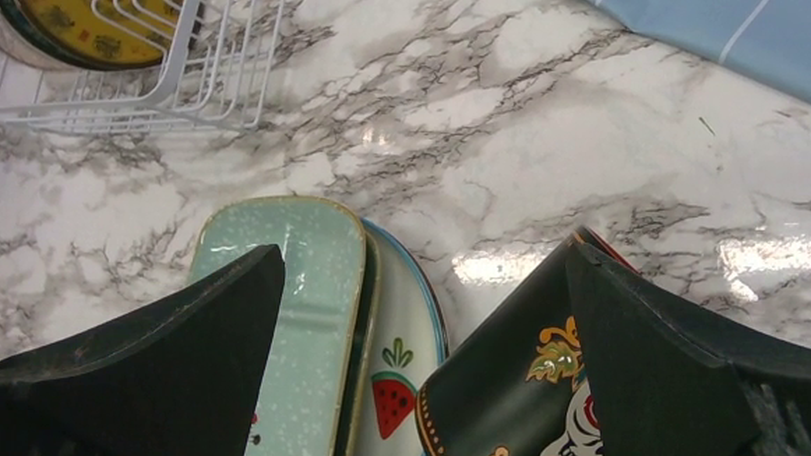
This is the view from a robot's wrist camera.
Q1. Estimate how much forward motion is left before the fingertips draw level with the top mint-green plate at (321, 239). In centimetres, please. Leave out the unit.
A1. 11.4

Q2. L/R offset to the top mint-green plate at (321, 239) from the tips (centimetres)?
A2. 6.9 to the left

